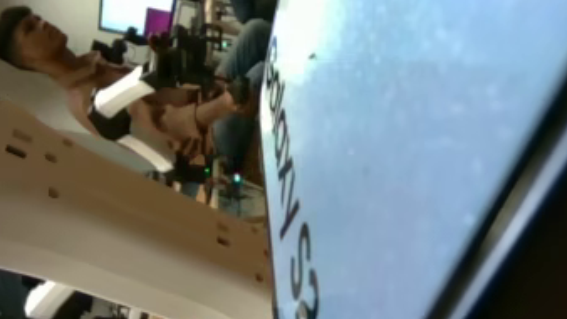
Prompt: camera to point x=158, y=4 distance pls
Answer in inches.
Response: 107.3 inches.

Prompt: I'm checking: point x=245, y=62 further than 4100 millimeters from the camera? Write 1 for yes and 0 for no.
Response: 0

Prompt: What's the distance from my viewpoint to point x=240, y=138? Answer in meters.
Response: 1.806 meters.

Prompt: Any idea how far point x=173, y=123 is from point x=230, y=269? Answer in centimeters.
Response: 156.4 centimeters.

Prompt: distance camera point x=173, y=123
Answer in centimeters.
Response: 178.8 centimeters.

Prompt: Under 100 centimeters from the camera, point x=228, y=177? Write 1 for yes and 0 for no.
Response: 0

